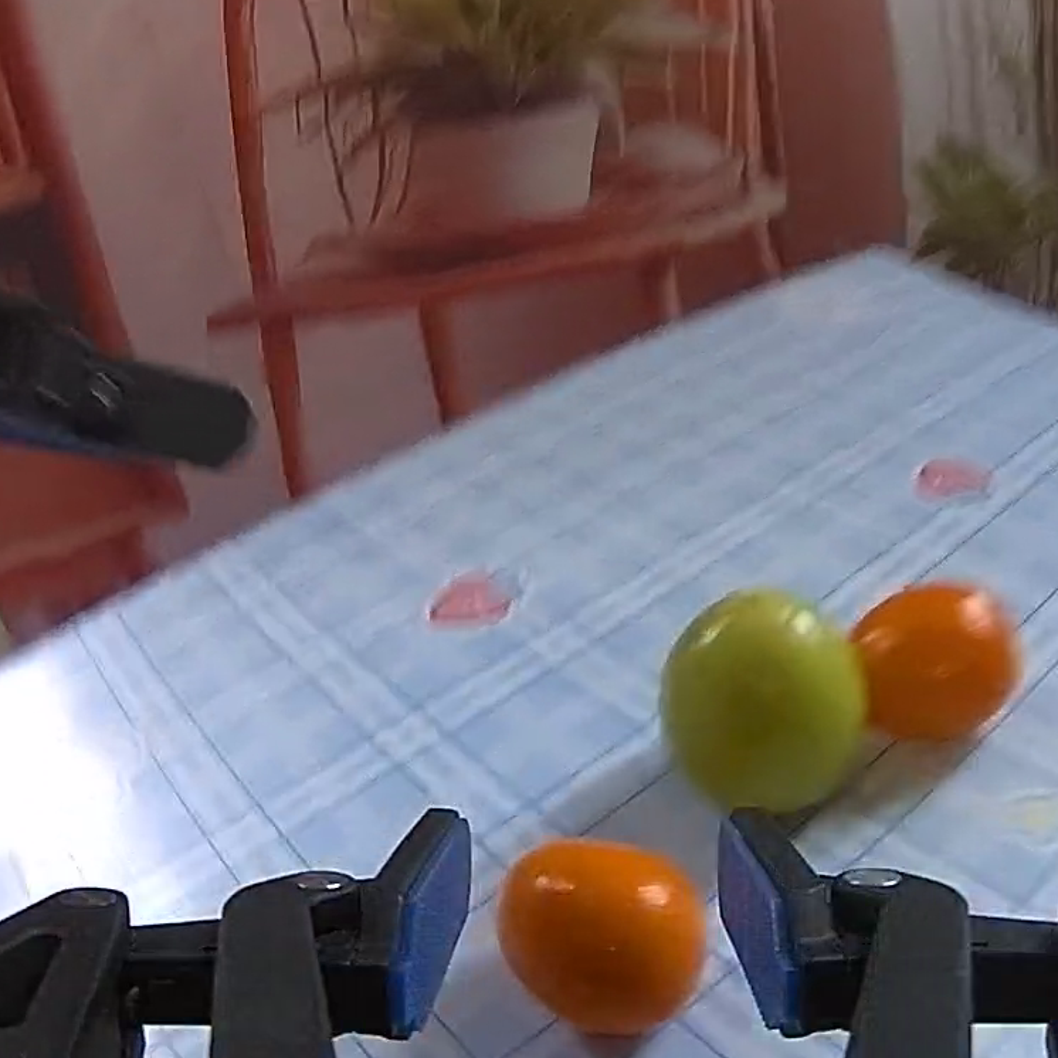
Prompt: Does moving the green apple near (765, 701) rightward, as the camera sees it, eat into the gap between it and the small orange near (600, 955)?
A) no
B) yes
Response: A) no

Prompt: If the wrist turned the camera away from the green apple near (765, 701), would it be turning left or right?
A) right
B) left
Response: B) left

Prompt: Rotating the picture 90 degrees counterclockwise, which would sit farther right, the green apple near (765, 701) or the small orange near (600, 955)?
A) the small orange
B) the green apple
Response: A) the small orange

Prompt: Does a band rising from the image's bottom edge touch the small orange near (600, 955) before it touches the green apple near (765, 701)?
A) no
B) yes
Response: B) yes

